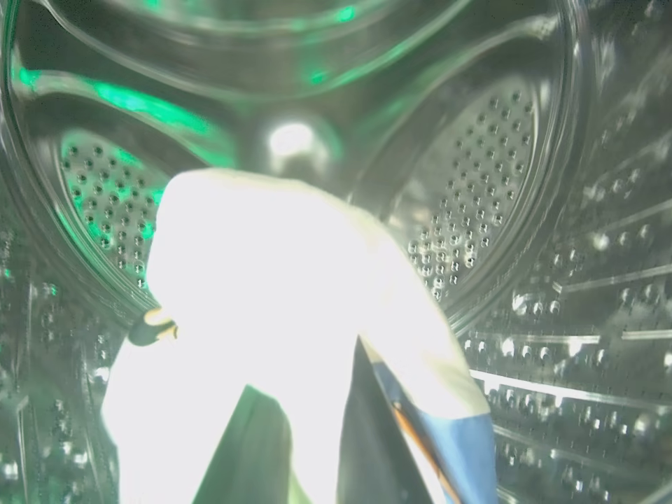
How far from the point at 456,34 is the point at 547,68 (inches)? Around 3.4 inches.
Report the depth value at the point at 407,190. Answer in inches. Around 13.4 inches.
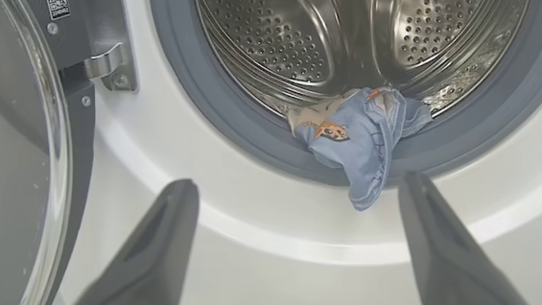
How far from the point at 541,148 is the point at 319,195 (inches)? Around 7.9 inches.
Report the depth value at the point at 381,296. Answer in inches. Around 18.4 inches.
